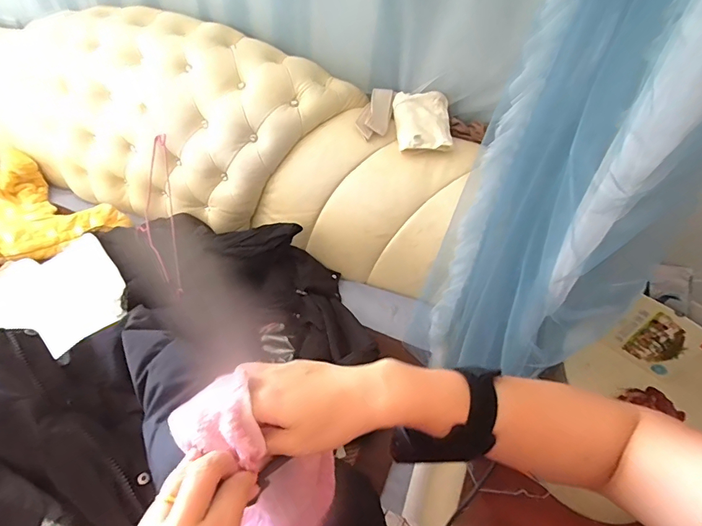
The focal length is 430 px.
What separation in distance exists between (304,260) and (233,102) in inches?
15.91

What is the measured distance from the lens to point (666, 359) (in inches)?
40.26

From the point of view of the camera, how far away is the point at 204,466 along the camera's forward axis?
0.829 ft

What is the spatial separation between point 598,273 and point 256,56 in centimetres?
97.4

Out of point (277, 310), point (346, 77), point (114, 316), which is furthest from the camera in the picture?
point (346, 77)

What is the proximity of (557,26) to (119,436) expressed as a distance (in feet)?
2.369

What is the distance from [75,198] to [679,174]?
1628 mm

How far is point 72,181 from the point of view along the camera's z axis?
47.88 inches

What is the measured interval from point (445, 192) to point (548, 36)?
51.3 cm

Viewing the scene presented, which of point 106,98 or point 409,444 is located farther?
point 106,98

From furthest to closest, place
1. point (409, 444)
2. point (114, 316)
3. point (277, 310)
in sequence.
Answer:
1. point (277, 310)
2. point (114, 316)
3. point (409, 444)

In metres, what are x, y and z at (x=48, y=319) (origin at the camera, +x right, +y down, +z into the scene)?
(-0.613, 0.113, 0.871)

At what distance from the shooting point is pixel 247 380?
31.1cm

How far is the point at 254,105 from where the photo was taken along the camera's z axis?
978 mm

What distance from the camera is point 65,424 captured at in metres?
0.480

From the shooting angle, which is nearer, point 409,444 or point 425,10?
point 409,444

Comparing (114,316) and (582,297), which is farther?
(582,297)

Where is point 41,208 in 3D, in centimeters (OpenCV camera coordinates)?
(-86.7, -15.4, 120.7)

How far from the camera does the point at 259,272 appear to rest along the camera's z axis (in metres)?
1.004

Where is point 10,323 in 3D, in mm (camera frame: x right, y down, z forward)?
(-682, 121, 862)

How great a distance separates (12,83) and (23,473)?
40.88 inches

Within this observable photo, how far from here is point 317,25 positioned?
3.374ft

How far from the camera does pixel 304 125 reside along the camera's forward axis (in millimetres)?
996
